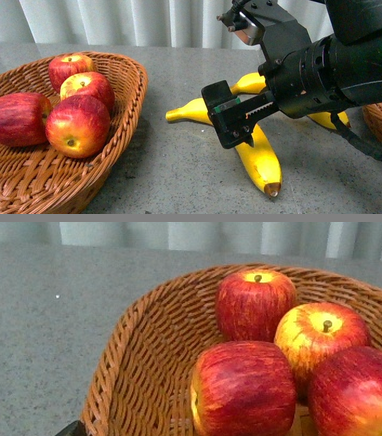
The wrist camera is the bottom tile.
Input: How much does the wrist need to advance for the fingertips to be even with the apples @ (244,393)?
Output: About 122 mm.
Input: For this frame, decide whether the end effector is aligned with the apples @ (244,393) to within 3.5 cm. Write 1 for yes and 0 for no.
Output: 0
